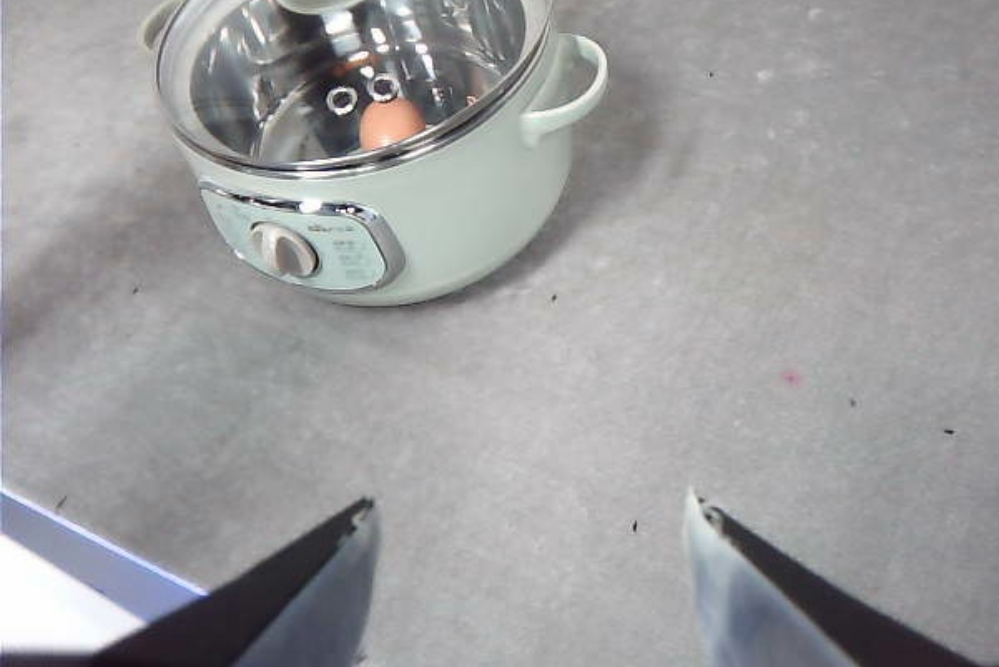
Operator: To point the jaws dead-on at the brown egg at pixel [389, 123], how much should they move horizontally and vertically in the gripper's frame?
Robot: 10.1 cm to the left; 4.6 cm up
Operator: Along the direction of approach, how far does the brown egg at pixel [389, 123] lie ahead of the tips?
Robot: ~41.1 cm
